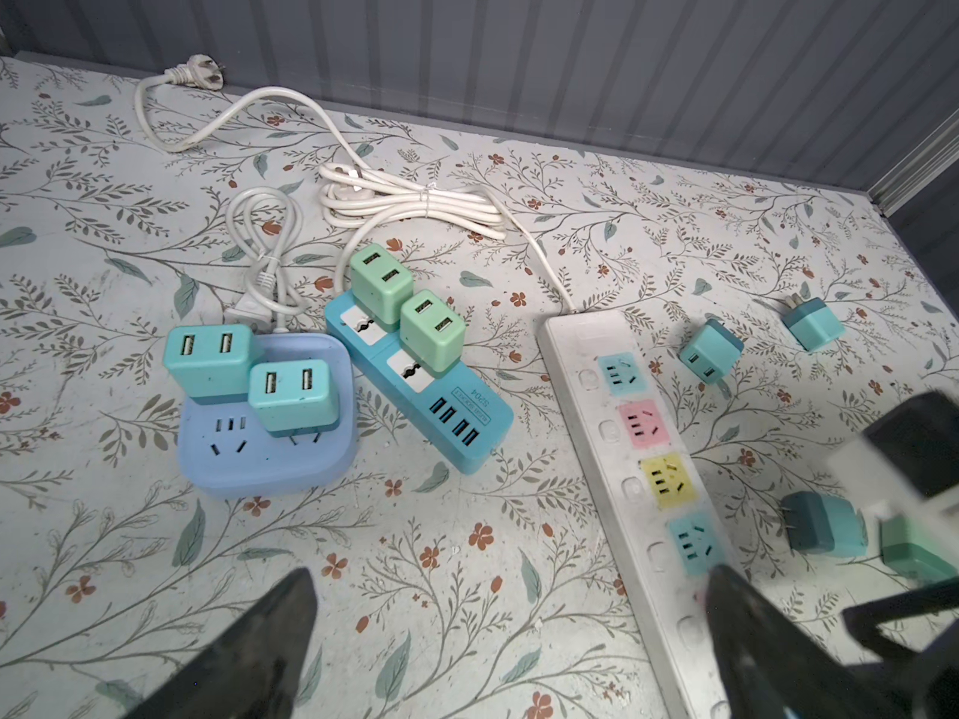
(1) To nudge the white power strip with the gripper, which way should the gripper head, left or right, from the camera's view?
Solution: right
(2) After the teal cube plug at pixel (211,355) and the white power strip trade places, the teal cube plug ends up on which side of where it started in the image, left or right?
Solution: right
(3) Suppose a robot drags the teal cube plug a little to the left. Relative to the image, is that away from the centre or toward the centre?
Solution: away from the centre
